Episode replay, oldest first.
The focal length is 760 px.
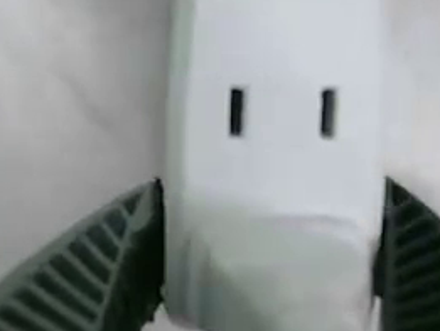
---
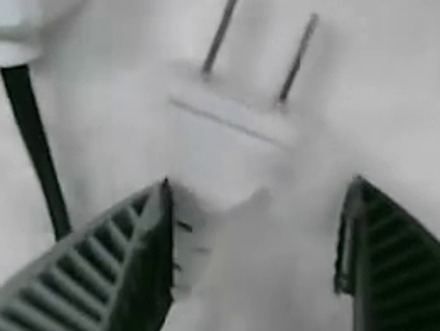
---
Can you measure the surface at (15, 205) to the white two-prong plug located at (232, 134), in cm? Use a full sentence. The real-world distance between the surface at (15, 205) and the white two-prong plug located at (232, 134) is approximately 5.3cm.
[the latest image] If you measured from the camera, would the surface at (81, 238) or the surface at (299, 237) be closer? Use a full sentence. Comparing the surface at (81, 238) with the surface at (299, 237), the nearer to the camera is the surface at (81, 238).
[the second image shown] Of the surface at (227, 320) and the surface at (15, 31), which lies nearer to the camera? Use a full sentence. Of the two, the surface at (227, 320) and the surface at (15, 31), the one nearest the camera is the surface at (15, 31).
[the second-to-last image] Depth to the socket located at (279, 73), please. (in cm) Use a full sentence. The distance between the camera and the socket located at (279, 73) comes out to 10.3cm.
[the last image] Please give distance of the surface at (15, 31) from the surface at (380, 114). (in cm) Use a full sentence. The surface at (15, 31) and the surface at (380, 114) sit about 6.1cm from each other.
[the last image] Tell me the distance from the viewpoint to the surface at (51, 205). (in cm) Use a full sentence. The distance between the camera and the surface at (51, 205) comes out to 14.3cm.
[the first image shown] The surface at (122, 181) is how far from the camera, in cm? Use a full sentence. Seen from the camera, the surface at (122, 181) lies at a depth of 13.5cm.
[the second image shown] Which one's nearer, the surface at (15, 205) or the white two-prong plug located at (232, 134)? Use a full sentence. Out of the surface at (15, 205) and the white two-prong plug located at (232, 134), closest to the camera is the white two-prong plug located at (232, 134).
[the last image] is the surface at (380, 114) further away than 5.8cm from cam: yes
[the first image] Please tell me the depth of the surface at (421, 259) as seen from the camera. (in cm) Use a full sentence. The z-distance from the camera to the surface at (421, 259) is 10.7cm.
